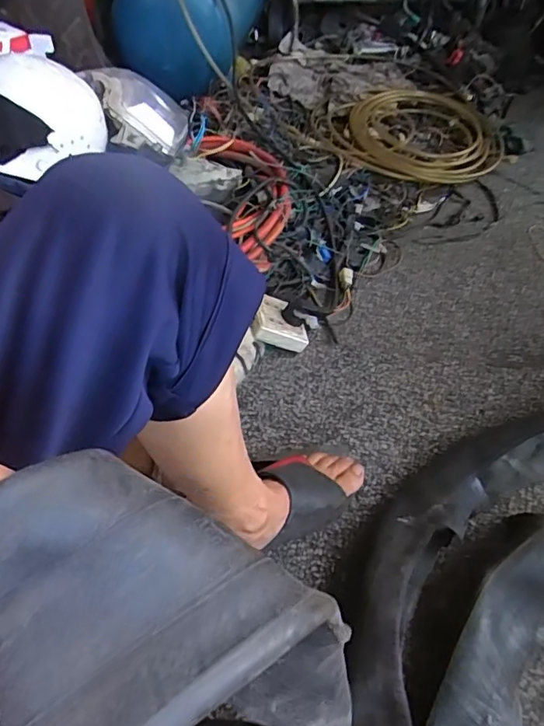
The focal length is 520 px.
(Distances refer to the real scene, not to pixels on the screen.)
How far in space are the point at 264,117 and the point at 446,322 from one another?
606 mm

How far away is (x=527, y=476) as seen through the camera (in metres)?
0.641

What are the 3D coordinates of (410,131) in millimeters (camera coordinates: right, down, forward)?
(316, -526, 1172)

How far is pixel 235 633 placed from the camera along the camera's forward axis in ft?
0.500

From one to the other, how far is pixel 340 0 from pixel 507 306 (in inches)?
53.09

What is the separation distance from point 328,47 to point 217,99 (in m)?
0.572

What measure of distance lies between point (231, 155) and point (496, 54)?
38.33 inches

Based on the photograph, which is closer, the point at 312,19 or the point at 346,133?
the point at 346,133

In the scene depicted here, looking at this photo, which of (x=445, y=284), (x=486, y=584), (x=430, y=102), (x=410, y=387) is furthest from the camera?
(x=430, y=102)

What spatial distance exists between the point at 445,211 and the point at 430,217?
0.037 metres

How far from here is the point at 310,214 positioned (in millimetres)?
932

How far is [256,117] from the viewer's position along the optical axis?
1.098 metres

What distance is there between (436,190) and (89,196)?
38.47 inches

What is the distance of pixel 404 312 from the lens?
32.96 inches

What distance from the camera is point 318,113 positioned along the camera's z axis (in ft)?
4.003

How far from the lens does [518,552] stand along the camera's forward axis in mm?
521

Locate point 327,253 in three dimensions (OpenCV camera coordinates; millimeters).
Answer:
(97, -191, 895)

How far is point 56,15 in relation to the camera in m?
1.066

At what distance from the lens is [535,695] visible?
492mm

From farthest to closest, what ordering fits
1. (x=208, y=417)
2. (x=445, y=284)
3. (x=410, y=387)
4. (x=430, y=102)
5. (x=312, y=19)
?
(x=312, y=19), (x=430, y=102), (x=445, y=284), (x=410, y=387), (x=208, y=417)

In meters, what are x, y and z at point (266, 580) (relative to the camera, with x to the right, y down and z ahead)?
(-0.002, 0.071, 0.168)

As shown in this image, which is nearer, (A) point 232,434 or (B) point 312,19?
(A) point 232,434

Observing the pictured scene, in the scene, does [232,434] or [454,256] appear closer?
[232,434]
